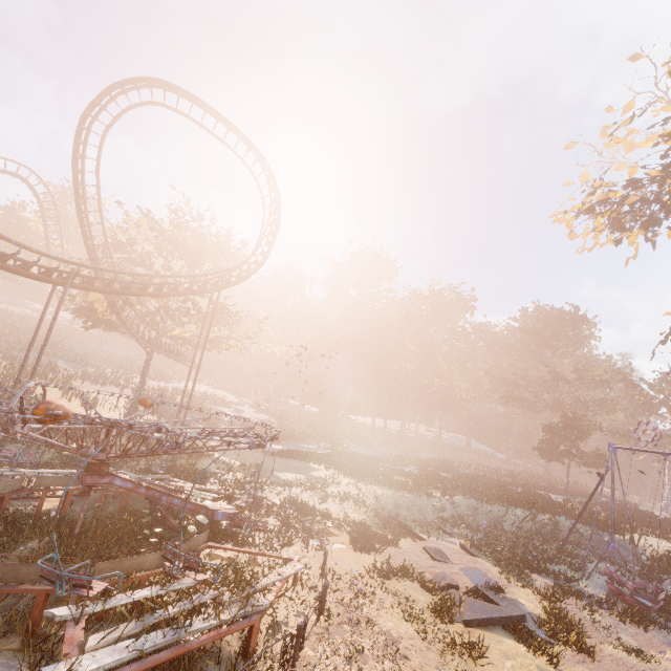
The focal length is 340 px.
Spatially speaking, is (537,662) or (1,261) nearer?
(537,662)

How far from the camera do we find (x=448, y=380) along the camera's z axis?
7119 cm

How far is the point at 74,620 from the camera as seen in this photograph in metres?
5.68

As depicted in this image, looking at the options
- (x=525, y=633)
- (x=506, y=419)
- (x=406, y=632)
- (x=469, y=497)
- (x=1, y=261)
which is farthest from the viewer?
(x=506, y=419)

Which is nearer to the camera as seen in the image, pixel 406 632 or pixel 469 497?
pixel 406 632

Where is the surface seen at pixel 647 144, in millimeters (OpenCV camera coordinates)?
(18724, -11486, 20141)

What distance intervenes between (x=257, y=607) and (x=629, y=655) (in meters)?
11.2

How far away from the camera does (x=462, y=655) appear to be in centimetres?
823

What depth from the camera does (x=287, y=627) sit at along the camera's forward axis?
752 cm

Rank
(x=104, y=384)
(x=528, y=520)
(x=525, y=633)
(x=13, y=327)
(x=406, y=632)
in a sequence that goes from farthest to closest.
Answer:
(x=13, y=327)
(x=104, y=384)
(x=528, y=520)
(x=525, y=633)
(x=406, y=632)

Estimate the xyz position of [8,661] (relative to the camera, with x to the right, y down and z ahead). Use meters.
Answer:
(-5.38, 5.36, 5.52)

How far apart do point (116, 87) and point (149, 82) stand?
193 cm

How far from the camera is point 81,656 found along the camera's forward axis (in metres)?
4.87

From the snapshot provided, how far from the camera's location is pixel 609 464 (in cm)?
1645

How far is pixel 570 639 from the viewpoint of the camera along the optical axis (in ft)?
31.4

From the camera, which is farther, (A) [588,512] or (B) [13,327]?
(B) [13,327]

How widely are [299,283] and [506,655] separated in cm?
6304

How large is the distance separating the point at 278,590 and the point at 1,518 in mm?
8917

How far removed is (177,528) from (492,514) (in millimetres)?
20082

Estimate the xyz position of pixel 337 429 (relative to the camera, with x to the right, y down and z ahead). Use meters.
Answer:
(0.27, 15.85, 56.66)

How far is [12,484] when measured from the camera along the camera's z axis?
1055 cm

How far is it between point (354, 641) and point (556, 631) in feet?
21.8

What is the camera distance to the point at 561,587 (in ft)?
43.0
